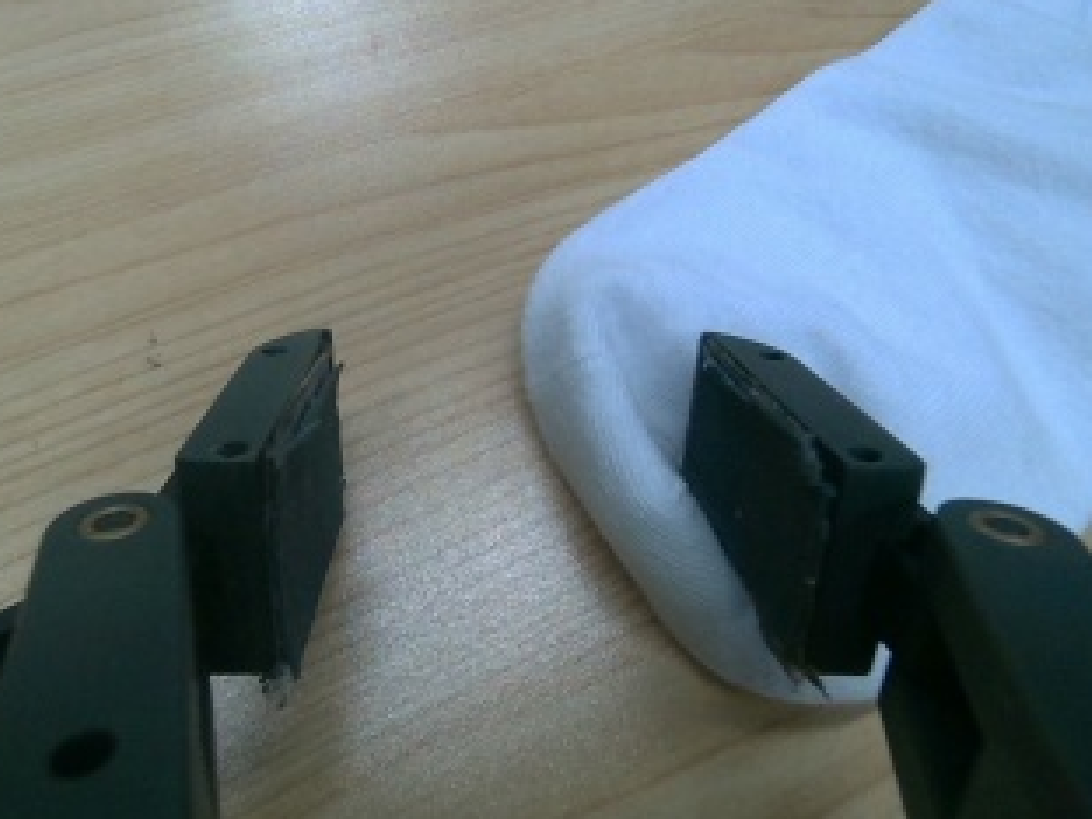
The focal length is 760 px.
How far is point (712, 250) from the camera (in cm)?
11.2
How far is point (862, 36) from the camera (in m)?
0.16
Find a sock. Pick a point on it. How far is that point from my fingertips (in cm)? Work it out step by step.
Where the fingertips would meet: pixel (533, 426), depth ≈ 11.2 cm
Sock: pixel (936, 229), depth ≈ 13.2 cm
Forward = object depth - fingertip depth = 13.2 - 11.2 = 2.0 cm
Right of the fingertips ≈ 7.2 cm
Down from the fingertips ≈ -3.4 cm
Straight-line distance = √(forward² + right² + down²) = √(2.0² + 7.2² + (-3.4)²) = 8.2 cm
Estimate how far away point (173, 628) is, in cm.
5.9
